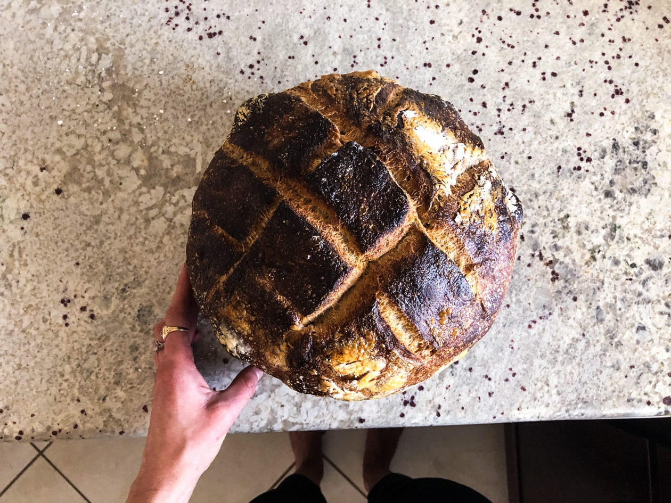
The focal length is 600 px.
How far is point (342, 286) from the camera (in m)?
0.458
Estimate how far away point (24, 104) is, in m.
0.657
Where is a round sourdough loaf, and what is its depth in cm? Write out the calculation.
Pixel: (350, 235)
Opposite edges: (186, 254), (519, 219)
Size in the image = sqrt((519 - 186)**2 + (254 - 219)**2) = 335 px
Real size ~ 26.5 cm
Depth = focal length * real size / size in the image = 600 * 26.5 / 335 = 47.5 cm
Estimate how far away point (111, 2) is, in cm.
66.9
